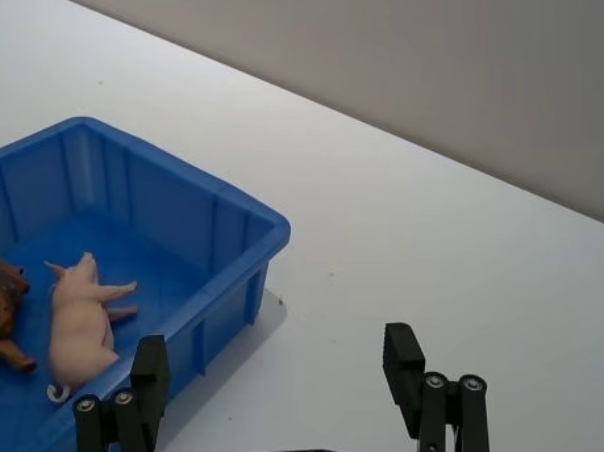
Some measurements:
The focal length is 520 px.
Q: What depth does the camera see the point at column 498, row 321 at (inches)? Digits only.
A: 14.2
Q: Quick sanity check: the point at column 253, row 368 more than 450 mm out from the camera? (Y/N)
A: N
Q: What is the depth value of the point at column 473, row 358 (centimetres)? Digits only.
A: 33.4
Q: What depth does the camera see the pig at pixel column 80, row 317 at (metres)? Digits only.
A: 0.273
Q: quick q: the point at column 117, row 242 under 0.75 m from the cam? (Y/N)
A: Y
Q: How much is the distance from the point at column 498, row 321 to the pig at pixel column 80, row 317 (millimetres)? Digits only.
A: 266
